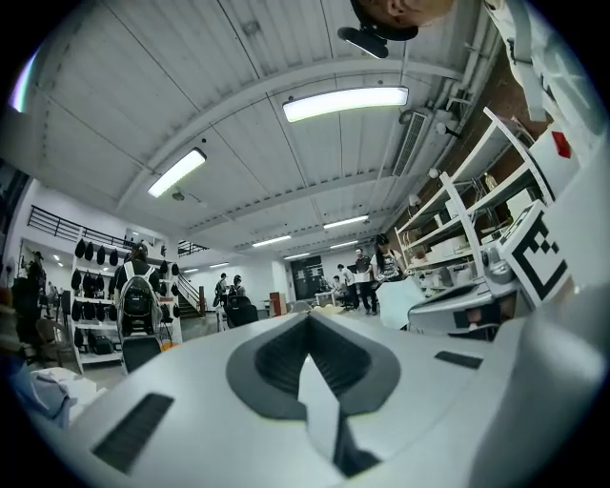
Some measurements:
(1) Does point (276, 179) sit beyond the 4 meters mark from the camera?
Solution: No.
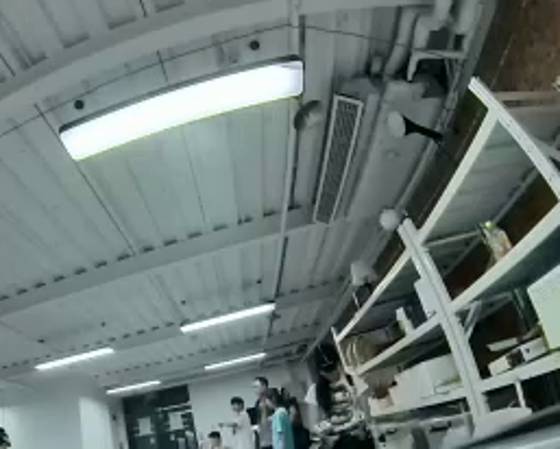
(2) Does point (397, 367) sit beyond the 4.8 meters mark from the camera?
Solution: No.
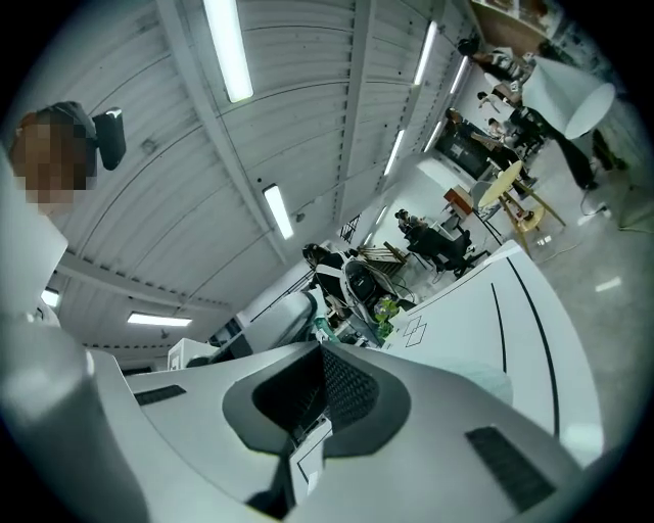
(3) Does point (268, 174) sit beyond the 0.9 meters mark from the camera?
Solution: Yes.
